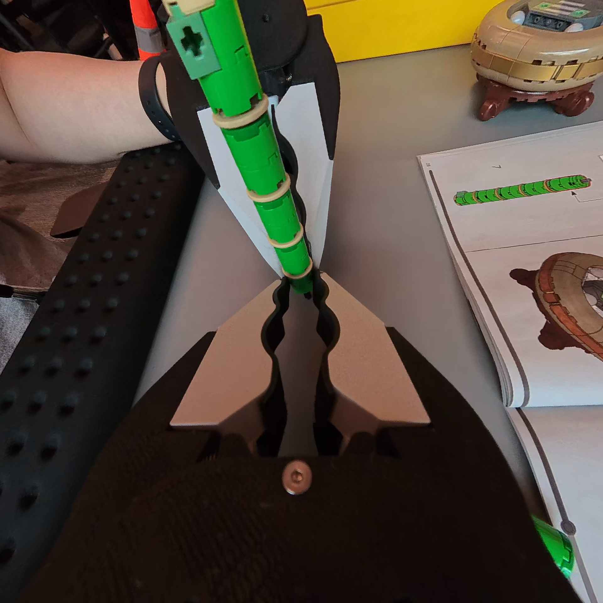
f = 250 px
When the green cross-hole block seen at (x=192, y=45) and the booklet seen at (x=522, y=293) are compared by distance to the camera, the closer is the green cross-hole block.
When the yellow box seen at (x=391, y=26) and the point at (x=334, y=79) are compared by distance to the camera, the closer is the point at (x=334, y=79).
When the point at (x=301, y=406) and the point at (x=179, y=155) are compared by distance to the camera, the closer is the point at (x=301, y=406).
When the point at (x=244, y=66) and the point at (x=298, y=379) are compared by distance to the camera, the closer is the point at (x=244, y=66).
